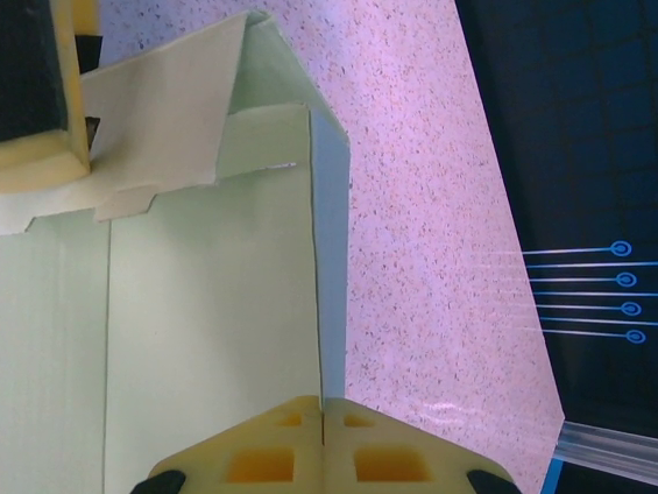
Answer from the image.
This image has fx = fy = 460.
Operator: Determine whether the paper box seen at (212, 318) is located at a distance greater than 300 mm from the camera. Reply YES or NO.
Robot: NO.
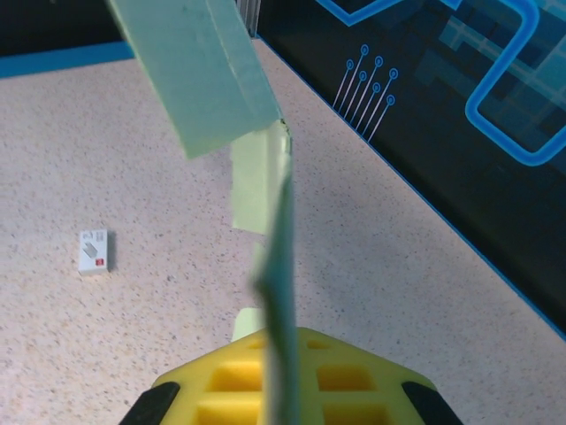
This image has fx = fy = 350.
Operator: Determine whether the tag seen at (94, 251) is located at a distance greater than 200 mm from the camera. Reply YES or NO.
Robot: YES.
